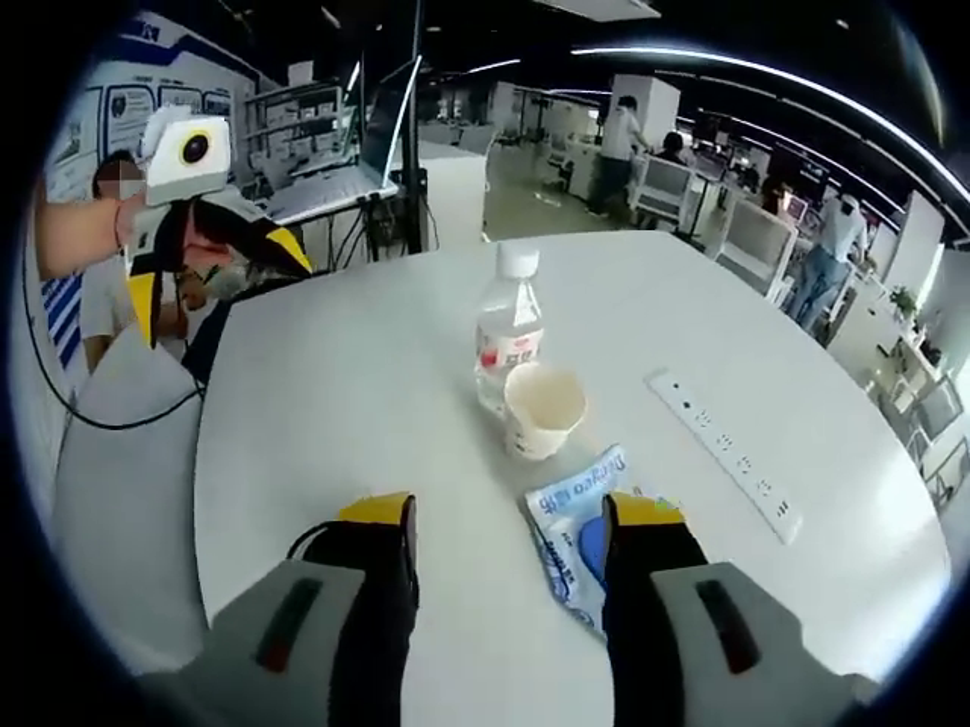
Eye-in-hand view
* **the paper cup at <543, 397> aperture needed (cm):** 6.2
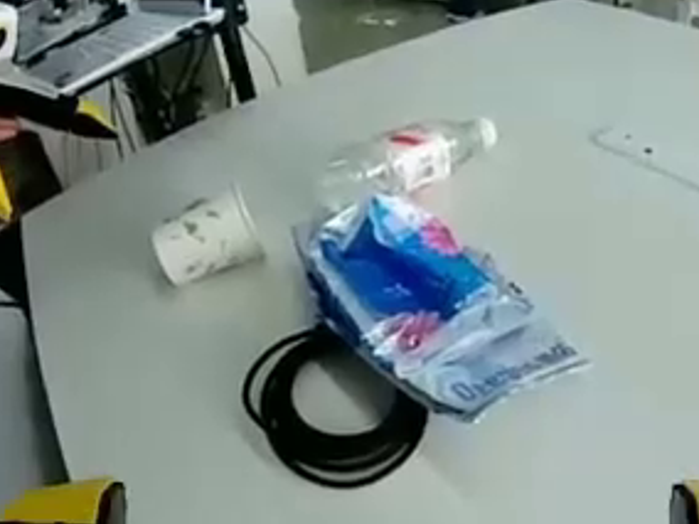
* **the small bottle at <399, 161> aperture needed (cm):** 5.5
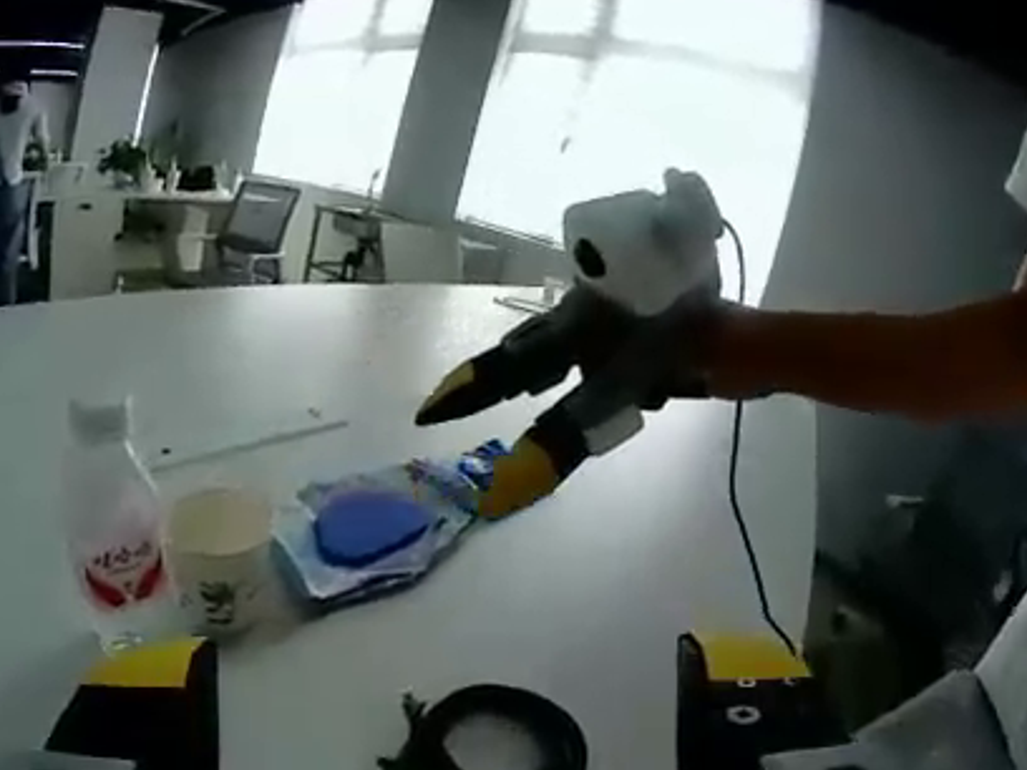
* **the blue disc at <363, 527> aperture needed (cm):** 9.4
